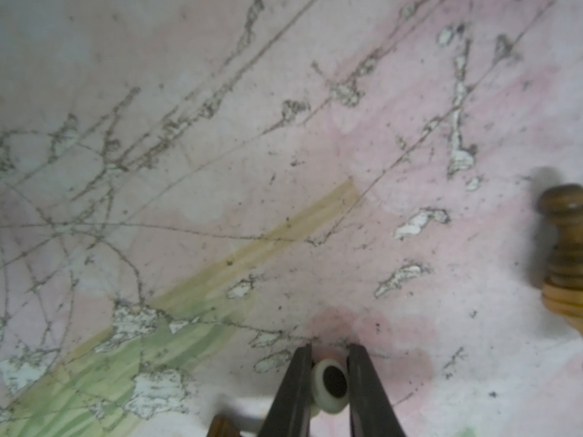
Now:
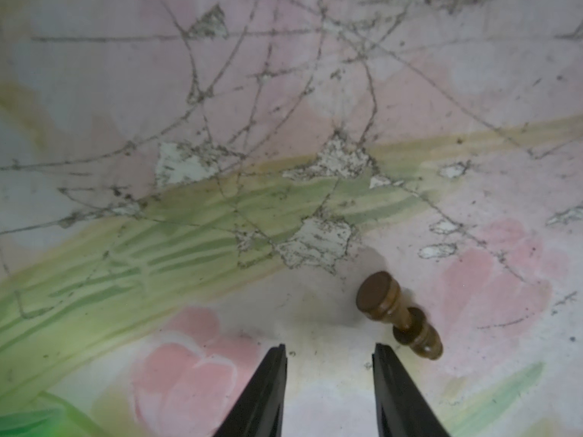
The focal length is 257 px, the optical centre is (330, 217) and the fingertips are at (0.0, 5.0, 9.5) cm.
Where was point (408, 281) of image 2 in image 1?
[260, 397]
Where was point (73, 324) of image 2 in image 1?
out of view
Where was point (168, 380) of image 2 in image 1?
out of view
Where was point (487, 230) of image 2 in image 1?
[311, 326]
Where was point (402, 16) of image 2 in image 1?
[111, 192]
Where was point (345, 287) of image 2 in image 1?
[203, 420]
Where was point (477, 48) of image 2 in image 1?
[193, 181]
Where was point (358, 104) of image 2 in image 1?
[120, 274]
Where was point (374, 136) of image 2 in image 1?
[149, 292]
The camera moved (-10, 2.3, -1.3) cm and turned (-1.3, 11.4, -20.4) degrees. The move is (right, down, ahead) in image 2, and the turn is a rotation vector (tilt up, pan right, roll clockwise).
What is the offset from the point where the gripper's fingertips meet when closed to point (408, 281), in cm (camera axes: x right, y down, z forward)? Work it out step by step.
Same point in image 1: (260, 397)
Lens distortion: small
Corrected for the turn = (260, 397) rotated by (1.3, -11.4, 20.4) degrees = (139, 359)
Disparity in x = 139 - 408 = -269 px
Pixels from centre = 139 - 330 = -191 px
Depth = (focal length * move right - pixels from centre * move ahead) / disparity = (257 * (-10) - (-191) * (-1.3)) / (-269) = (-2570 - 248.3) / (-269) = -2818.3 / (-269) = 10.5 cm
Right of the camera = (x - centre x) * depth / focal length = (408 - 330) * 10.5 / 257 = 3.2 cm
Down from the camera = (y - centre y) * depth / focal length = (281 - 217) * 10.5 / 257 = 2.6 cm
From the fingertips = (right, down, depth) - fingertips = (3.2, 2.6, 10.5) - (0.0, 5.0, 9.5) = (3.2, -2.4, 1.0) cm
Between the fingers? no
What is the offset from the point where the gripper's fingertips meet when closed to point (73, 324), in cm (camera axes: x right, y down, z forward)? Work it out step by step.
Same point in image 1: out of view, so can't triangulate
Depth ~ 9.8 cm
Right of the camera ~ -9.8 cm
Down from the camera ~ 3.8 cm
From the fingertips = (right, down, depth) - fingertips = (-9.8, 3.8, 9.8) - (0.0, 5.0, 9.5) = (-9.8, -1.2, 0.3) cm
Between the fingers? no
